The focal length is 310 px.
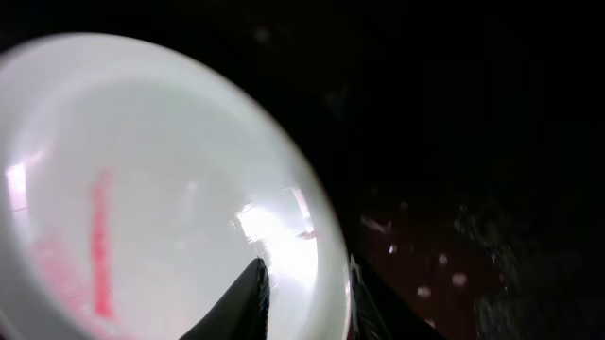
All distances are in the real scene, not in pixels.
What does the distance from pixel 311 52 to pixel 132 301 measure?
152mm

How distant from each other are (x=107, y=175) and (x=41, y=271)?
0.082m

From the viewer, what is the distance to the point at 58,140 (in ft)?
0.466

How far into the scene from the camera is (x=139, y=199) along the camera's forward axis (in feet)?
0.459

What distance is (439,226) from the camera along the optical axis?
11.1 centimetres

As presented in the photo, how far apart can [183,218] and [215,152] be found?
36mm

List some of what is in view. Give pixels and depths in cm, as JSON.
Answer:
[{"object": "plate", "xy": [142, 189], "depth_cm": 13.8}]

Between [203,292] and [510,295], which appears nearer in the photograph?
[510,295]

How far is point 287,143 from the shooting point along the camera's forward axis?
0.381ft

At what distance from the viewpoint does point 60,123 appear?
0.139 m

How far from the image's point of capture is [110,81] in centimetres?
12.6

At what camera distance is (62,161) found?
0.475 ft

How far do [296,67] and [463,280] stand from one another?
10.0cm

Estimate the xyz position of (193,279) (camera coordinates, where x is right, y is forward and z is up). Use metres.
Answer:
(-0.050, 0.144, -0.052)

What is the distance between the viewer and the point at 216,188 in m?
0.128

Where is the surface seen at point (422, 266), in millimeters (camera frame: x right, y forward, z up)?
(47, 117, -38)

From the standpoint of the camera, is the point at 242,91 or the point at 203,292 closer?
the point at 242,91

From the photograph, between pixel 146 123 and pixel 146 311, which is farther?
pixel 146 311
